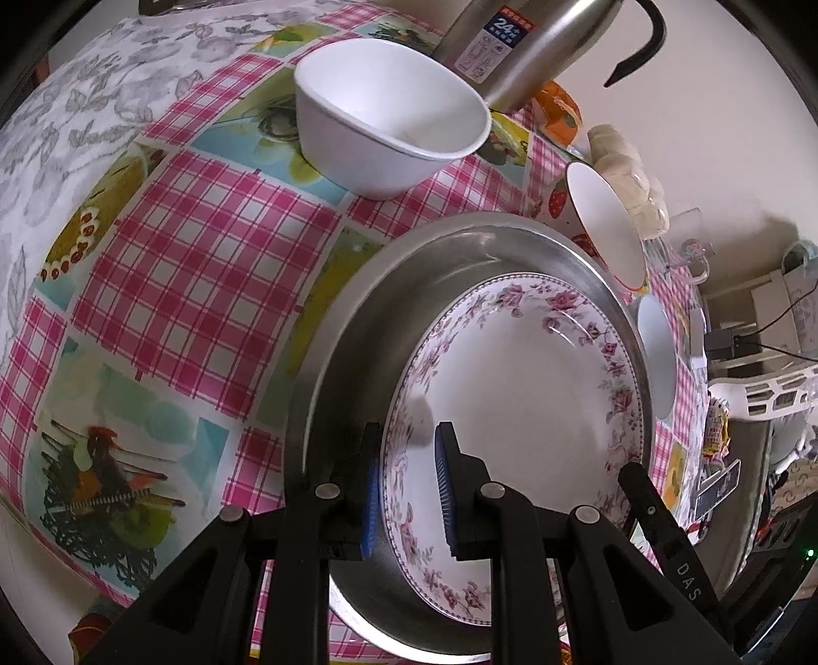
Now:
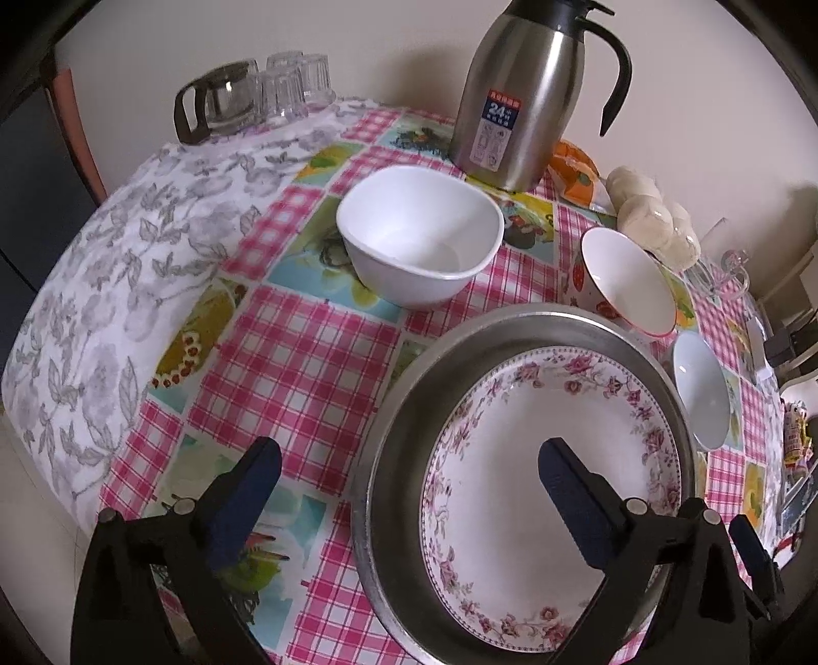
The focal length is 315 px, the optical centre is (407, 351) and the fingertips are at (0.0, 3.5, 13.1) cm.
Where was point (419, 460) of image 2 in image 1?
[373, 382]
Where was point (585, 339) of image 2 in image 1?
[567, 273]
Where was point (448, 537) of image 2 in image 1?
[406, 492]
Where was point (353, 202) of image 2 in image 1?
[316, 60]
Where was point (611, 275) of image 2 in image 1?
[591, 212]
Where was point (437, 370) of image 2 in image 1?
[404, 271]
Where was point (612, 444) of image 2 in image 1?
[580, 395]
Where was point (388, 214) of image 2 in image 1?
[354, 87]
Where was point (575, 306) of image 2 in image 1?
[557, 232]
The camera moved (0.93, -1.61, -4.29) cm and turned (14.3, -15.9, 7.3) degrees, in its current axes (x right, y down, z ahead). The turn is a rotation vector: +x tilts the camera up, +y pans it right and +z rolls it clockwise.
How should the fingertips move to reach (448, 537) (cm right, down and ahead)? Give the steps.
Match in image 1: (406, 492)
Lens distortion: too large to triangulate
Estimated depth ≈ 13.8 cm
Right of the camera ≈ 2.1 cm
Down from the camera ≈ 9.4 cm
Offset = (right, down, depth) − fingertips = (2.1, 9.4, 13.8) − (0.0, 3.5, 13.1) = (2.1, 5.9, 0.7) cm
Is that point where the fingertips would close? no
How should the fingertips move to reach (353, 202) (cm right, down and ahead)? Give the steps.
Match in image 1: (316, 60)
Lens distortion: too large to triangulate
Estimated depth ≈ 19.9 cm
Right of the camera ≈ -3.8 cm
Down from the camera ≈ -10.4 cm
Offset = (right, down, depth) − fingertips = (-3.8, -10.4, 19.9) − (0.0, 3.5, 13.1) = (-3.8, -13.9, 6.8) cm
Is that point where the fingertips would close? no
